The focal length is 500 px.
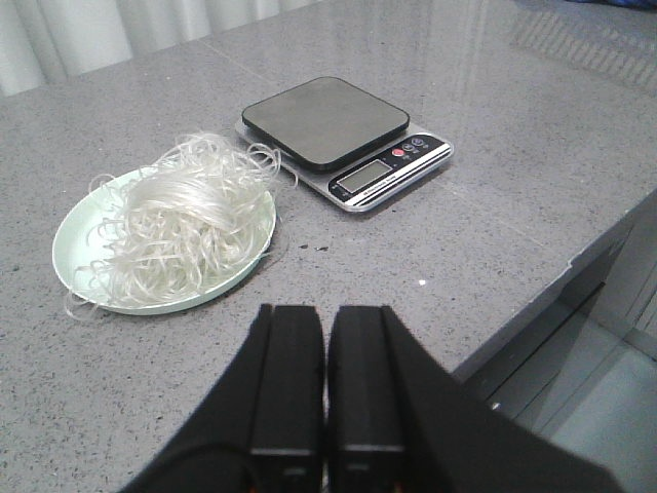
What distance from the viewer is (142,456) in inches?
12.03

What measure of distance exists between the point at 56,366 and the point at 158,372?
0.239 feet

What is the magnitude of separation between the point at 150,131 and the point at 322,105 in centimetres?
20.5

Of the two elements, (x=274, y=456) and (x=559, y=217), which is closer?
(x=274, y=456)

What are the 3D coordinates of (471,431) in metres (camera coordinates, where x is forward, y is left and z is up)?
(0.070, -0.020, -0.029)

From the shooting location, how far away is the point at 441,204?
472 mm

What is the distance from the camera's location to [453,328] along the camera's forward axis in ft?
1.21

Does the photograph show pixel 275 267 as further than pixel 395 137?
No

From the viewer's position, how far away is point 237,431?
73 mm

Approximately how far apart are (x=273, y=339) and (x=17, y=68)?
0.72 metres

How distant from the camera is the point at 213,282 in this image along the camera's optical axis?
0.38 meters

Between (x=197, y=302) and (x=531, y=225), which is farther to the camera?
(x=531, y=225)

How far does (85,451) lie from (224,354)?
99 mm

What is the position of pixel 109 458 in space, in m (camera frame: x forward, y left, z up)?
(0.306, 0.132, -0.141)

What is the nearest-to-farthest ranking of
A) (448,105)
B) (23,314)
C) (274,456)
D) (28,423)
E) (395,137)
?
(274,456), (28,423), (23,314), (395,137), (448,105)

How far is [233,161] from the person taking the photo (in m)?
0.44

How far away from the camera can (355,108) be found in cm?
53.9

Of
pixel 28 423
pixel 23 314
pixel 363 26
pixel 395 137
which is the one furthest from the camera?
pixel 363 26

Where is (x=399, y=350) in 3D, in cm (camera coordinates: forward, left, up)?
(9.3, -1.3, -2.4)

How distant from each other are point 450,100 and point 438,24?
25.1 cm

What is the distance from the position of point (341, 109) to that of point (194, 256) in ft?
0.82

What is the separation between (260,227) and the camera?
0.41 meters

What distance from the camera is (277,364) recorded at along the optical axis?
0.09m
